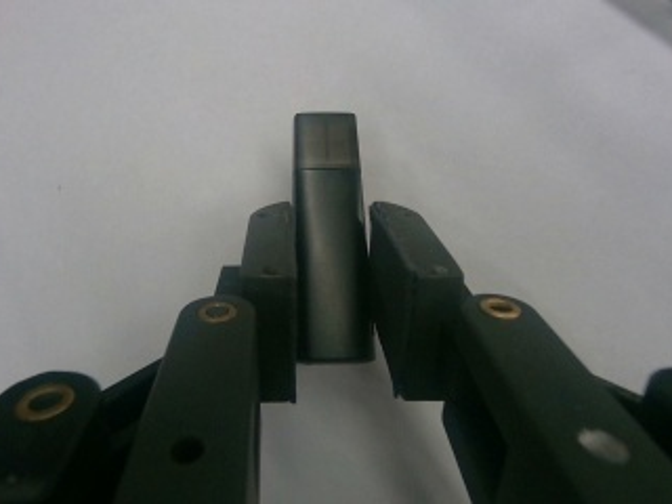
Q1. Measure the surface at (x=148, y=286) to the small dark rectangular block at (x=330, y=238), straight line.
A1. 6 cm.

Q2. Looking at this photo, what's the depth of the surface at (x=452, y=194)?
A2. 13 cm.

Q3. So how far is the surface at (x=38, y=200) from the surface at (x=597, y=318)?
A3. 16 cm.

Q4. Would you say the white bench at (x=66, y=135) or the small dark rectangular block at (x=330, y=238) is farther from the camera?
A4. The white bench.

